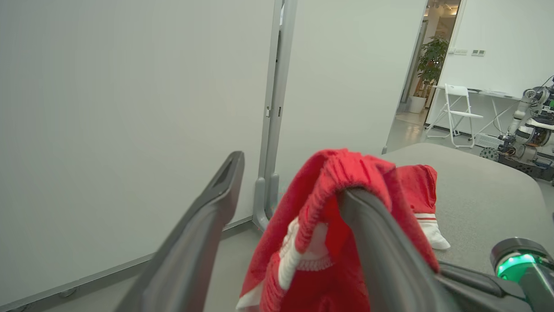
From the look of it, the folding chair at 461,114 is 116.4 inches from the camera.
From the viewpoint of this photo, pixel 92,215 is 20.0 inches away.
Of pixel 125,271 and pixel 97,103, the more remote from the camera is pixel 125,271.
Along the depth axis, pixel 462,24 lies beyond pixel 153,43 by 99.3 inches.
Relative to the camera, pixel 128,268 sits at a depth of 26.1 inches.
The range from the camera to pixel 245,56 is 24.0 inches.
Pixel 92,215 and the folding chair at 461,114 sit about 156.0 inches from each other.
